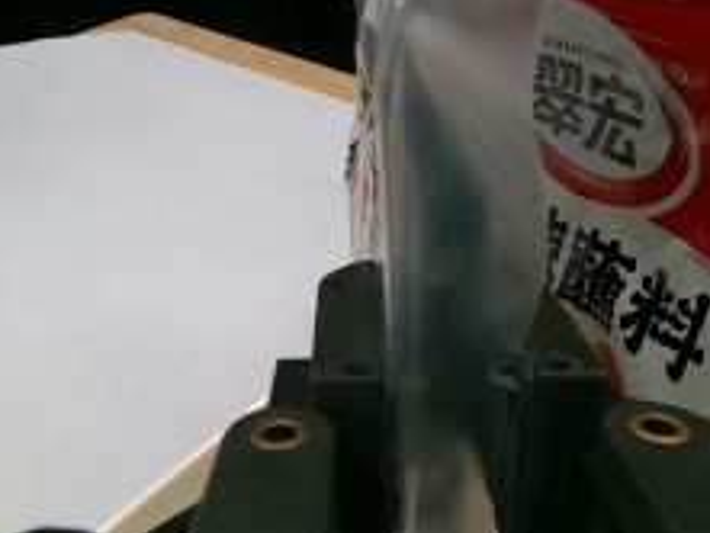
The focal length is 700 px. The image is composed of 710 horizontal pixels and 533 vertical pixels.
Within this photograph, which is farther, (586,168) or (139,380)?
(139,380)

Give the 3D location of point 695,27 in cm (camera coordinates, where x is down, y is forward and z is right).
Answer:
(-5.2, 15.1, 7.4)

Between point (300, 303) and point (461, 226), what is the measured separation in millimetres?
294

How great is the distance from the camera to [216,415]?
0.31 metres

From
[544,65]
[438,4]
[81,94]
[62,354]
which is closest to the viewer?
[438,4]

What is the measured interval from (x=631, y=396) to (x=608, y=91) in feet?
0.29

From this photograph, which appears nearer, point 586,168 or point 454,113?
point 454,113

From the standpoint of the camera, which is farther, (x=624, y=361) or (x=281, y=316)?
(x=281, y=316)

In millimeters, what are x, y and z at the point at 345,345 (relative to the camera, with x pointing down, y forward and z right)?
(10, 86, -1)

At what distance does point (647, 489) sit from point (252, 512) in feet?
0.12

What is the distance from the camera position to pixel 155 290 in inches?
14.74

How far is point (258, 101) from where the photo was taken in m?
0.55

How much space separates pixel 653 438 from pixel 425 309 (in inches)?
1.05

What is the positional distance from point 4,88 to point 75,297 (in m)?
0.30

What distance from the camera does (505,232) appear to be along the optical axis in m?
0.07

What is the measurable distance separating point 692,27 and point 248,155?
364 mm

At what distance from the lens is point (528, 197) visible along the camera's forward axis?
0.241 feet

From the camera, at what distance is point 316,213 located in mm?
427

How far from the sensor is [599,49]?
0.18 m

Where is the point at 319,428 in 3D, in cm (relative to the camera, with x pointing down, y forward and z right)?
(1.7, 7.3, -0.4)

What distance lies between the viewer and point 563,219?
22.0cm

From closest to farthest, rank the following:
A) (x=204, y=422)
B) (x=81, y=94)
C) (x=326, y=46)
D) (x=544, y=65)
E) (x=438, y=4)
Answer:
(x=438, y=4) < (x=544, y=65) < (x=204, y=422) < (x=81, y=94) < (x=326, y=46)

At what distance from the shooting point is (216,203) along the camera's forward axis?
0.44m
